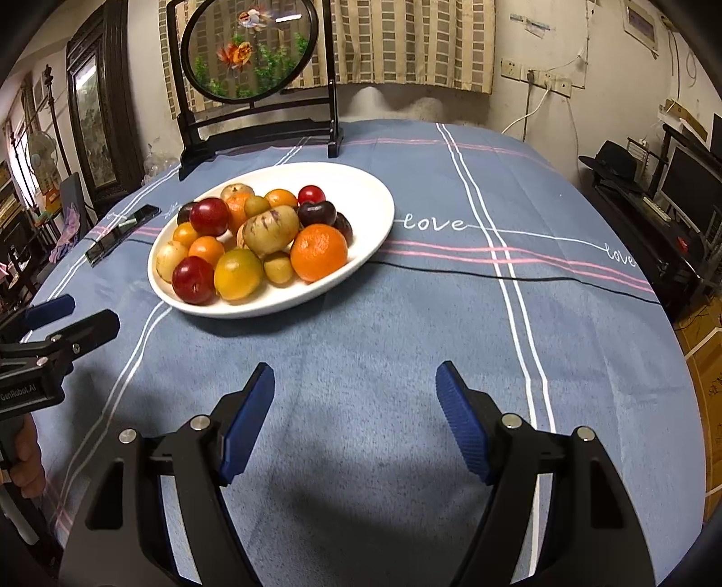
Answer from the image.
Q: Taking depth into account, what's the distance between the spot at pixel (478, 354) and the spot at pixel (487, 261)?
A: 97 mm
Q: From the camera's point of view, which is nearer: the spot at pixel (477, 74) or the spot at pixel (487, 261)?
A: The spot at pixel (487, 261)
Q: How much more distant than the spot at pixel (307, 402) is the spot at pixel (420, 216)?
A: 129 mm
